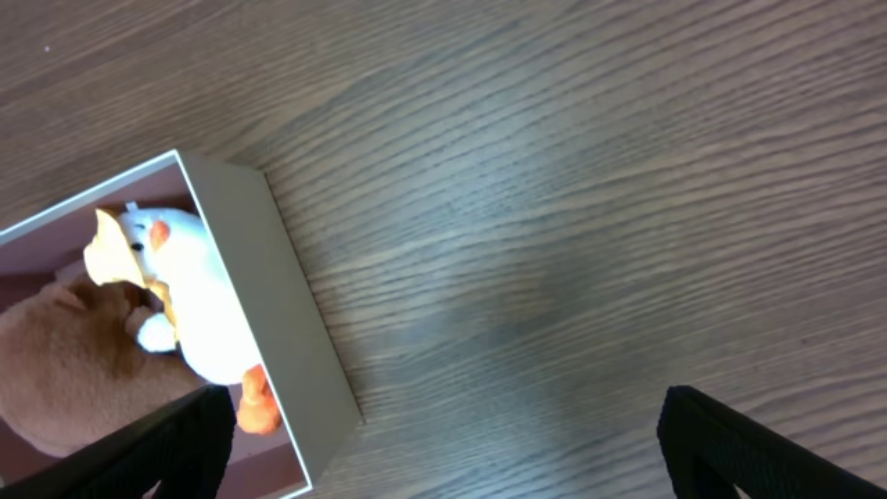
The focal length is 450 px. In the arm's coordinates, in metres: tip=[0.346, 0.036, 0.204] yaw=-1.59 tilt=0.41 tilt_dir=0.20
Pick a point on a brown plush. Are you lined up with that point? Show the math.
Brown plush: pixel (85, 381)
Spot straight below the gripper: (470, 290)
Offset right in the image ≈ -0.223 m
Offset up in the image ≈ -0.048 m
Image right, in the arm's axes = (cos(yaw), sin(yaw)) = (cos(-1.59), sin(-1.59)) = (-0.019, -1.000)
Image up, in the arm's axes = (-sin(yaw), cos(yaw)) = (1.000, -0.019)
Move = offset right × image right + offset up × image up = -0.223 × (-0.019, -1.000) + (-0.048) × (1.000, -0.019) = (-0.044, 0.224) m
New position = tip + move = (0.346, 0.036) + (-0.044, 0.224) = (0.302, 0.260) m
Distance to move = √((-0.044)² + 0.224²) = 0.228 m
Lined up (within 0.02 m)? 0.228 ≥ 0.02, so no
